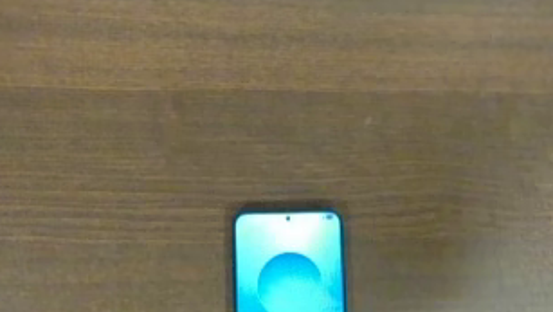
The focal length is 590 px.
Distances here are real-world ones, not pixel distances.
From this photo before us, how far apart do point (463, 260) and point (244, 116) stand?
0.190m

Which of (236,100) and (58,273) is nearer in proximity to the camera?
(58,273)

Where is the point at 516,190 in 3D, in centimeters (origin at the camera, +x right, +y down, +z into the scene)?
(17.9, 2.6, 44.1)

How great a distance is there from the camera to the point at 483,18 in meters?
0.458

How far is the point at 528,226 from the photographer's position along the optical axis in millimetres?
439

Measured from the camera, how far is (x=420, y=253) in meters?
0.421

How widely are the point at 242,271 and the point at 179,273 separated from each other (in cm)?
4.2

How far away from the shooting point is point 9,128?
1.259 feet

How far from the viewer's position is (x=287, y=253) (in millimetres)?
395

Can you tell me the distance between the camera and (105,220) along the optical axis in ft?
1.266

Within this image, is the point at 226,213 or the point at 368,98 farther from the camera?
the point at 368,98

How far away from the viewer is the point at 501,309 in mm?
425

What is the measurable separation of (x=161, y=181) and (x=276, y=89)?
104 millimetres

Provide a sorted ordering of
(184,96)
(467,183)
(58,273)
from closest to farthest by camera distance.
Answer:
1. (58,273)
2. (184,96)
3. (467,183)

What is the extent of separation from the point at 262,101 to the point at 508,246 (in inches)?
8.28

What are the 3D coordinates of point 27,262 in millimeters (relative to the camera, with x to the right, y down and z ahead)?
(-161, 69, 374)

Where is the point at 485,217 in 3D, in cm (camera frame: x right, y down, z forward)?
(15.4, 4.5, 43.4)

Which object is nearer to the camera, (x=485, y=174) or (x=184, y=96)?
(x=184, y=96)

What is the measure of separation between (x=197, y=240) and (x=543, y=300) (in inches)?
10.14

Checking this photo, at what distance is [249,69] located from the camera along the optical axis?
0.419 m

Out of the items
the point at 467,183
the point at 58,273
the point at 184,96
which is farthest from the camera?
the point at 467,183

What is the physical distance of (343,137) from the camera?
42.4 centimetres

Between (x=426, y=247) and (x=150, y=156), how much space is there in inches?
8.10
